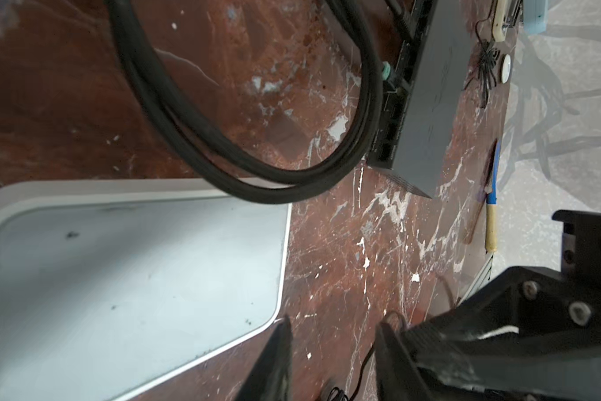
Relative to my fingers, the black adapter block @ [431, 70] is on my right.
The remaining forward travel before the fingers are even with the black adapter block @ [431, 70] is 0.194 m.
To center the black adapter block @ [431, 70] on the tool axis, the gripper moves 0.084 m right and 0.046 m up.
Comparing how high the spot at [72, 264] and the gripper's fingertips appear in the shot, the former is higher.
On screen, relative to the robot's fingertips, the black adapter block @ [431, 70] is higher.
